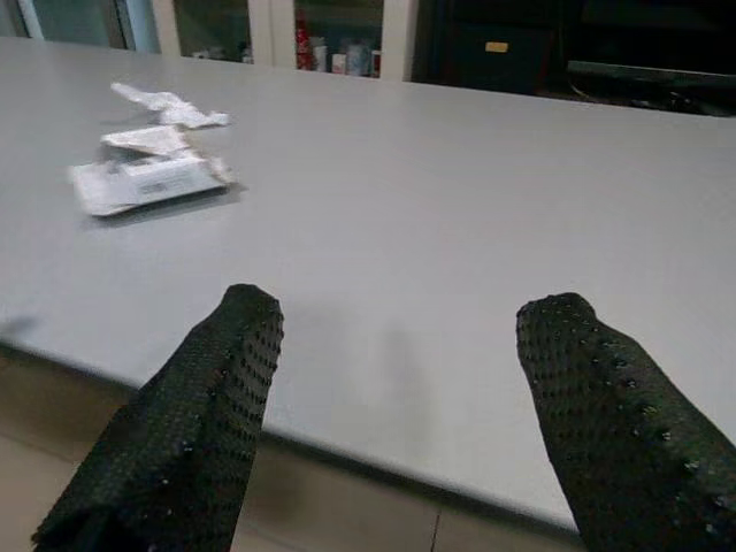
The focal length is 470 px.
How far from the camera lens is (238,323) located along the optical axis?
82 millimetres

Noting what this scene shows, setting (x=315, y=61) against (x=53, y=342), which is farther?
(x=315, y=61)

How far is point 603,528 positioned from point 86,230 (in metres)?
0.364

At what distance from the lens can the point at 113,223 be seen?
0.344 meters

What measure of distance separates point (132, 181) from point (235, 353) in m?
0.320

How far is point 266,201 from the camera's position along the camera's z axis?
0.382 meters

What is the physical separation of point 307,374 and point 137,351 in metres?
0.090

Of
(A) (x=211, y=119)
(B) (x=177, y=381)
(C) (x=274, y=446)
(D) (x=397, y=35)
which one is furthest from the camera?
(D) (x=397, y=35)

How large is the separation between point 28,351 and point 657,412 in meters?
0.278

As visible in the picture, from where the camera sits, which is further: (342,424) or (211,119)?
(211,119)

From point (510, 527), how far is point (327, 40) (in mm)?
1322

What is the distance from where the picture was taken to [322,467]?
20.4 cm

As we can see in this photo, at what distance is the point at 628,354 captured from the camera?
73 millimetres

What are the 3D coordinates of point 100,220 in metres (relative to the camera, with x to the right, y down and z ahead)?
(-0.203, -0.037, 0.348)

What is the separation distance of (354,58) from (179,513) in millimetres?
1356

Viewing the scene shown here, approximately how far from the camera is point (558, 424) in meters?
0.084

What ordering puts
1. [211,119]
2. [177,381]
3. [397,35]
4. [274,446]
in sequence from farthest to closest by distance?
[397,35]
[211,119]
[274,446]
[177,381]

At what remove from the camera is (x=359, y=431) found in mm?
205

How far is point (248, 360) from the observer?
0.080 metres

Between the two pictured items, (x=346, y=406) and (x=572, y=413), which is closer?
(x=572, y=413)

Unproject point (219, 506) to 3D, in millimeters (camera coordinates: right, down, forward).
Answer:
(-22, 34, 67)

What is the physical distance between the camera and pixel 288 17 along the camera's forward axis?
1.171 meters

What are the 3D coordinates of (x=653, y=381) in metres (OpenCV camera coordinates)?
(0.042, 0.016, 0.068)
